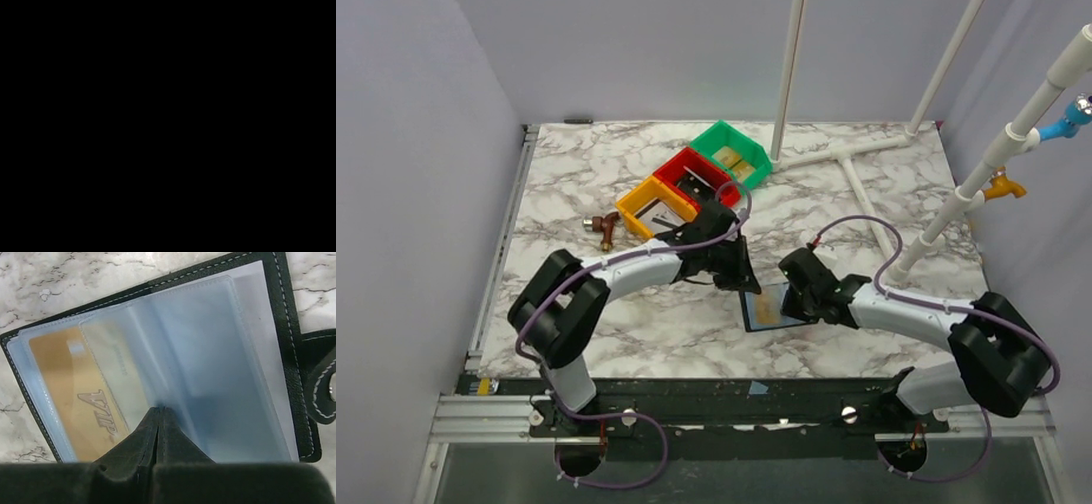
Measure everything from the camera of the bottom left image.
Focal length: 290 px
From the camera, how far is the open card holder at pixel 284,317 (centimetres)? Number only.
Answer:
12.1
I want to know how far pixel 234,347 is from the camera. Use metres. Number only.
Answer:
0.131
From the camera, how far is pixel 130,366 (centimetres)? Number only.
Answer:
14.7
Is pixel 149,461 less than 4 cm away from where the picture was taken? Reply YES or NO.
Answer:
NO.
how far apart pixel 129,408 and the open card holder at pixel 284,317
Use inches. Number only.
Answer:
3.5
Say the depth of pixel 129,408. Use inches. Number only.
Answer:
6.2
